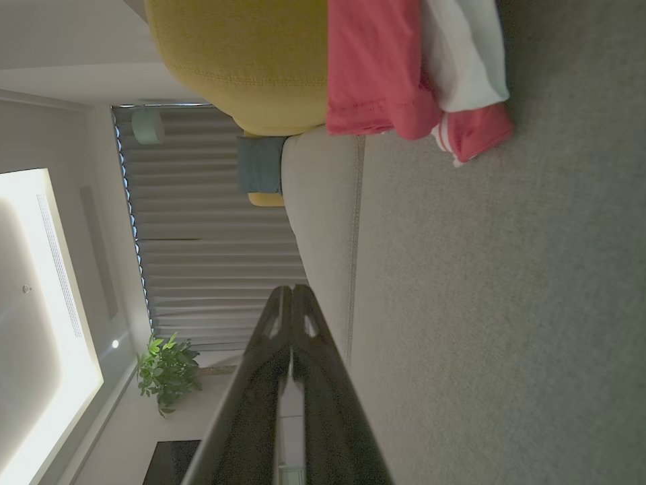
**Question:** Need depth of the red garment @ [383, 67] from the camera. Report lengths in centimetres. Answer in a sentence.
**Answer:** The camera is separated from the red garment @ [383, 67] by 19 centimetres.

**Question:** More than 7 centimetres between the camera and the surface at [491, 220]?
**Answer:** yes

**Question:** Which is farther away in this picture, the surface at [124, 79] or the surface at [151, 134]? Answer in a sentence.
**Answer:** Of the two, the surface at [124, 79] and the surface at [151, 134], the farther is the surface at [151, 134].

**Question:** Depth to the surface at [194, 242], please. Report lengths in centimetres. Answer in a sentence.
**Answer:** The distance from the camera to the surface at [194, 242] is 378 centimetres.

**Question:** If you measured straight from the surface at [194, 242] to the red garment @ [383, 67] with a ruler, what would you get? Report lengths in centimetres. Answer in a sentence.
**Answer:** The distance of the surface at [194, 242] from the red garment @ [383, 67] is about 391 centimetres.

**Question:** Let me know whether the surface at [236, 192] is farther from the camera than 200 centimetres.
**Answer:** yes

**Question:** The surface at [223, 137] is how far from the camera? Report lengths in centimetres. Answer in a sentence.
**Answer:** The surface at [223, 137] has a depth from the camera of 357 centimetres.

